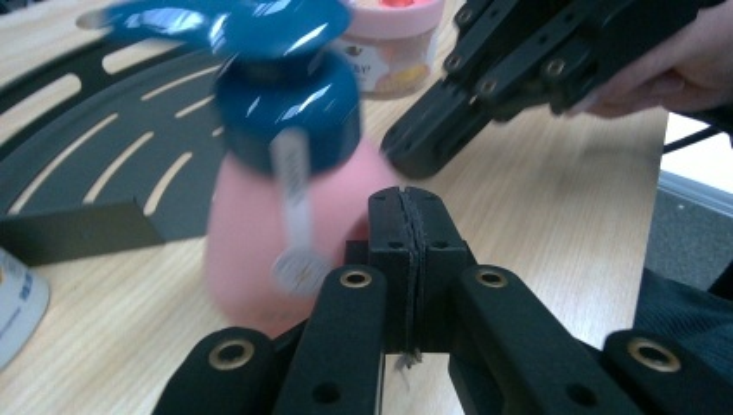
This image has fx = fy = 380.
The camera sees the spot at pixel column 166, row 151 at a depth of 26 centimeters.
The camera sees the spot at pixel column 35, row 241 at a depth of 19 centimeters.
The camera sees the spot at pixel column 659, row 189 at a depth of 104 centimeters.
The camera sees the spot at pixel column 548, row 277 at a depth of 20 centimeters.
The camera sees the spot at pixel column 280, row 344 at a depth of 7 centimeters.
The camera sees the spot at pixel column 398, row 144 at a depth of 16 centimeters.
